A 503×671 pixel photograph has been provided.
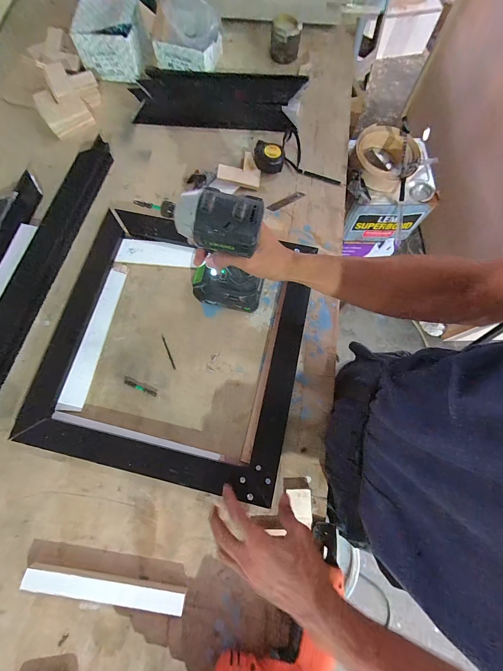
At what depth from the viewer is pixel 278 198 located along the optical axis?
1.995 ft

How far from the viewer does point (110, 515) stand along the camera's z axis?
1.425 feet

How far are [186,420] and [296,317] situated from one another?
0.265m

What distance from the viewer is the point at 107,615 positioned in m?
0.394

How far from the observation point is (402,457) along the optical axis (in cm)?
30.8

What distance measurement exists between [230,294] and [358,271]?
0.680 ft

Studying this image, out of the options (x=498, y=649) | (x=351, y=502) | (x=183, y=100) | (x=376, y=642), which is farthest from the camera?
(x=183, y=100)

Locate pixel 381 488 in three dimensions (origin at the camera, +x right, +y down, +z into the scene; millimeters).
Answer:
(153, 181, 336)

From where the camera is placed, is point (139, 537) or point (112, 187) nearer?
point (139, 537)

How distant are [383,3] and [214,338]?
1858mm

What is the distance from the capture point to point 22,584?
15.16 inches

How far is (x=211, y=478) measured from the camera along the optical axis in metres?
0.433

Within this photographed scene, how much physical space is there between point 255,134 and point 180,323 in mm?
479

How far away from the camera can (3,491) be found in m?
0.440

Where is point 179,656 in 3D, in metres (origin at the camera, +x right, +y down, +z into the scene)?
(-0.098, 0.435, 0.385)

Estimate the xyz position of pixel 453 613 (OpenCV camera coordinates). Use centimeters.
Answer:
(16.9, 23.2, 23.7)

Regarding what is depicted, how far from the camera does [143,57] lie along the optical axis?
0.690m

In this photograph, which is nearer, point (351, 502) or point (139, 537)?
point (351, 502)

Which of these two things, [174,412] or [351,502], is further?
[174,412]

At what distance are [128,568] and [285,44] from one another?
1122mm

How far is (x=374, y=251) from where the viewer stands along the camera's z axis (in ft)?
3.171

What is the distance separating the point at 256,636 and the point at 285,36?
1.176 metres

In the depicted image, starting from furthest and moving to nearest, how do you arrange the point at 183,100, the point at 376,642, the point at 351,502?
1. the point at 183,100
2. the point at 351,502
3. the point at 376,642
